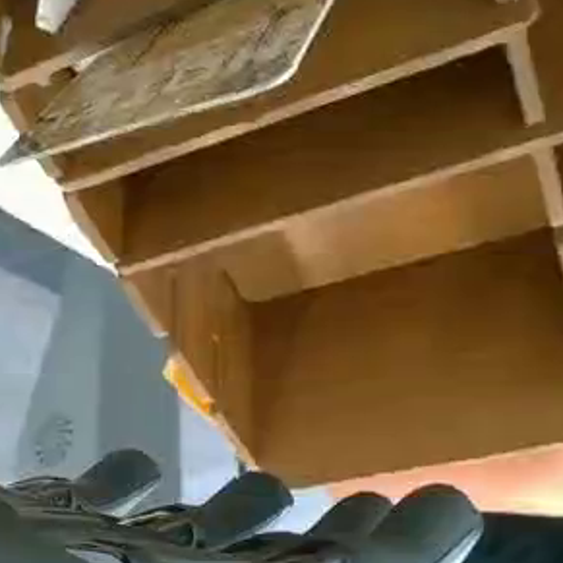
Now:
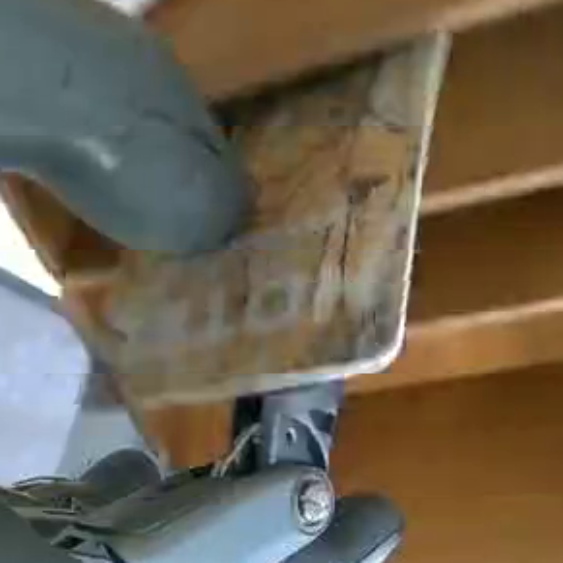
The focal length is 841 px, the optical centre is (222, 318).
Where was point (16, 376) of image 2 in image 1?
out of view
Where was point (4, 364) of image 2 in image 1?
out of view
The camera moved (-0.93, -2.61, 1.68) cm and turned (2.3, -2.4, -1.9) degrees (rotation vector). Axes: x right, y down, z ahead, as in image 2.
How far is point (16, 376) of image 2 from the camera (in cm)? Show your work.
In image 1: out of view, so can't triangulate
Depth by eye ≈ 233.7 cm
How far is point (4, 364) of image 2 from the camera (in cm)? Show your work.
In image 1: out of view, so can't triangulate
Depth by eye ≈ 226.6 cm
